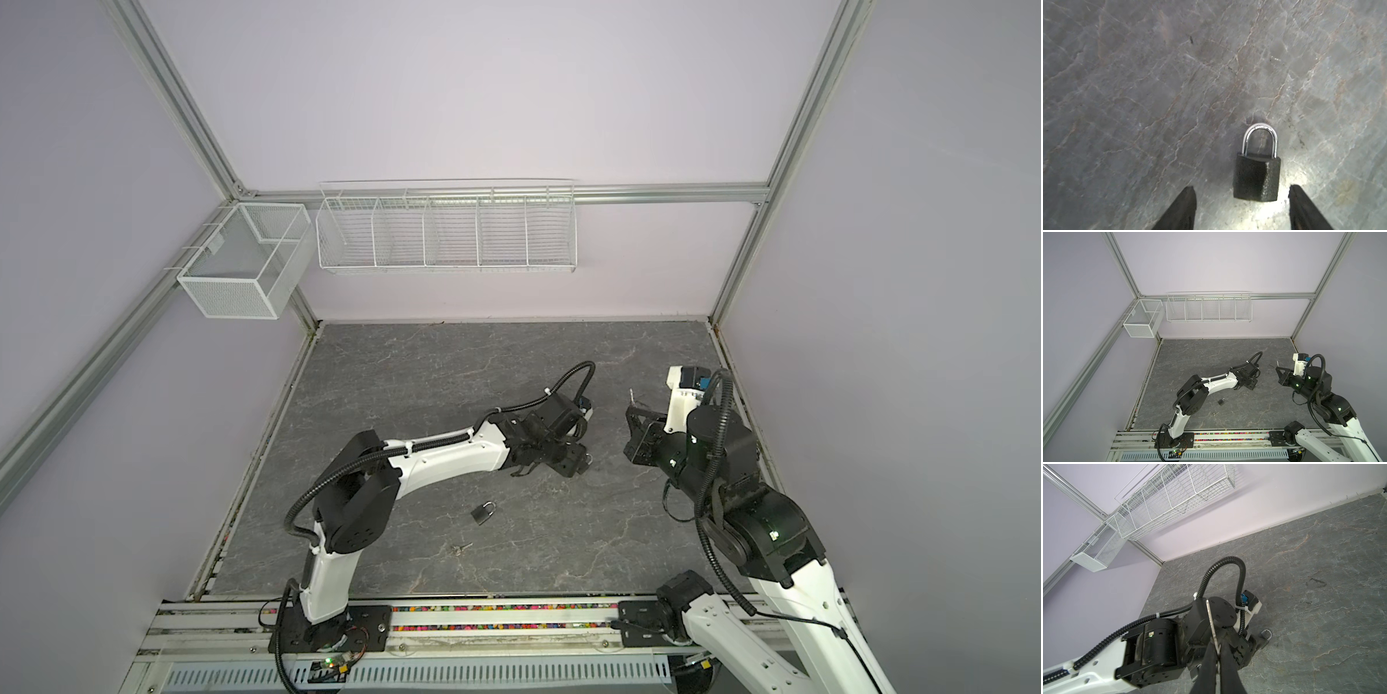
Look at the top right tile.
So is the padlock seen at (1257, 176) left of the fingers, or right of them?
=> Right, that's it.
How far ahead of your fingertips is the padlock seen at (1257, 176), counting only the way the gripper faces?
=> About 0.022 m.
